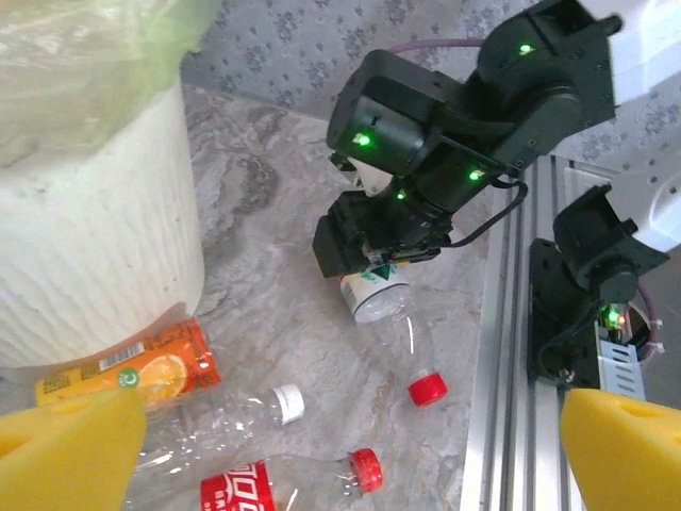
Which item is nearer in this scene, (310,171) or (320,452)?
(320,452)

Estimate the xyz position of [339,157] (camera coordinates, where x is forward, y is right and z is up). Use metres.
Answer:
(0.405, -0.006, 0.096)

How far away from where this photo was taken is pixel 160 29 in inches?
8.22

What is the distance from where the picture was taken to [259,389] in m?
0.380

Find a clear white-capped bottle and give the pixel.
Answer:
(229, 410)

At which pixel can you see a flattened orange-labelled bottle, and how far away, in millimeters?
[133,367], 320 millimeters

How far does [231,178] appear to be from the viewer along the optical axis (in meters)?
0.561

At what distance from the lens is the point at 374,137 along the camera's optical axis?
26.8 centimetres

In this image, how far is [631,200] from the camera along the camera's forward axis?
34.6cm

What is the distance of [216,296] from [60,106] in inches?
10.98

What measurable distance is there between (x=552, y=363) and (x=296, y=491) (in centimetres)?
27.9

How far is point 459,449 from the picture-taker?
1.200 ft

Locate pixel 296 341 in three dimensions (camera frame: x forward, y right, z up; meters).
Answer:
(0.417, -0.049, -0.085)

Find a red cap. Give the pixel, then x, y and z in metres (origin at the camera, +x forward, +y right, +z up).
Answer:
(428, 390), at (0.355, 0.070, -0.114)

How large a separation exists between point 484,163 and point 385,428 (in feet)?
0.797

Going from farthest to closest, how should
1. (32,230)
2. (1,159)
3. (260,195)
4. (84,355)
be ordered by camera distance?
(260,195), (84,355), (32,230), (1,159)

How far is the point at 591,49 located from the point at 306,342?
326mm

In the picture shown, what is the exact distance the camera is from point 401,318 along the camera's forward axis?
0.438 metres

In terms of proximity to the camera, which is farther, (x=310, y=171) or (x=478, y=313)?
(x=310, y=171)

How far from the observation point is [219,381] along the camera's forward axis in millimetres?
349
